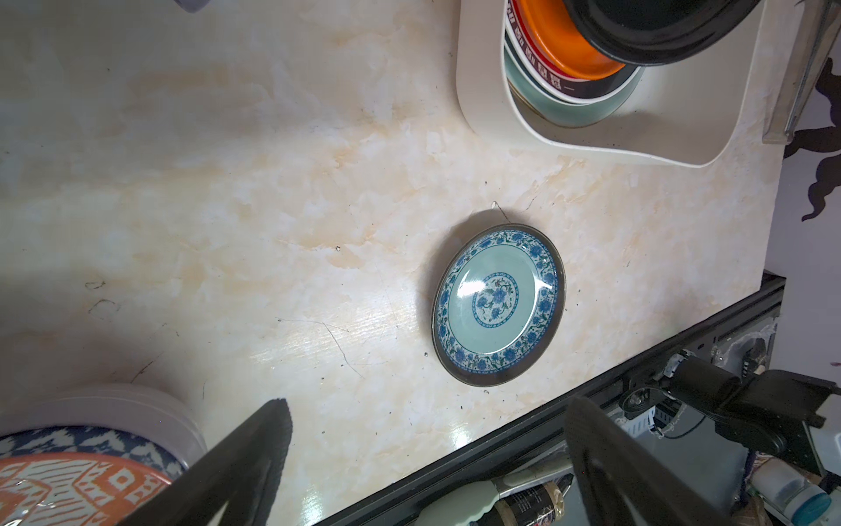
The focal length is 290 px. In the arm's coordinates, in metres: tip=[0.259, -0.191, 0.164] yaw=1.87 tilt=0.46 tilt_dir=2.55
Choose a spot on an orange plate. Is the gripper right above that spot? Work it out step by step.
Orange plate: at (553, 30)
Where the gripper would land: (350, 286)
Offset right in the picture: about 0.147 m
Offset up in the picture: about 0.178 m
Picture right, in the arm's axes = (cos(yaw), sin(yaw)) = (cos(1.87), sin(1.87)) = (-0.295, 0.956)
Picture up, in the arm's axes = (-sin(yaw), cos(yaw)) = (-0.956, -0.295)
Move = offset right * picture right + offset up * picture up = 0.147 * (-0.295, 0.956) + 0.178 * (-0.956, -0.295) = (-0.214, 0.088) m
Goal = tip + move = (0.259, -0.191) + (-0.214, 0.088) = (0.045, -0.103) m
Distance to move = sqrt((-0.214)^2 + 0.088^2) = 0.231 m
Lined up (within 0.02 m)? 0.231 >= 0.02, so no
